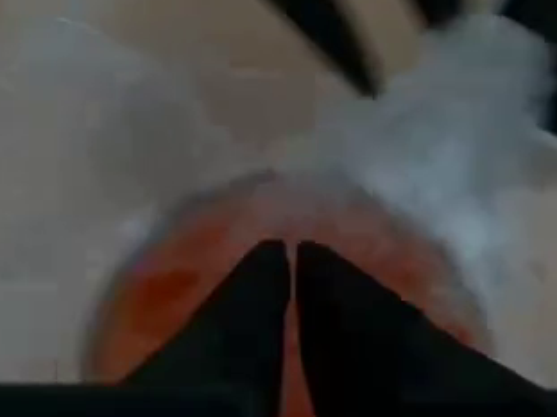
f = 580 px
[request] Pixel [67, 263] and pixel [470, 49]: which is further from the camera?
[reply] pixel [67, 263]
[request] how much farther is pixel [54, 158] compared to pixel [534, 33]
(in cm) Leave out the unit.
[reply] 4.3
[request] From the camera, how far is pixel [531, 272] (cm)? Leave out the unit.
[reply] 25.0
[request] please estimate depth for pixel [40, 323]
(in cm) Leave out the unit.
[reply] 21.6
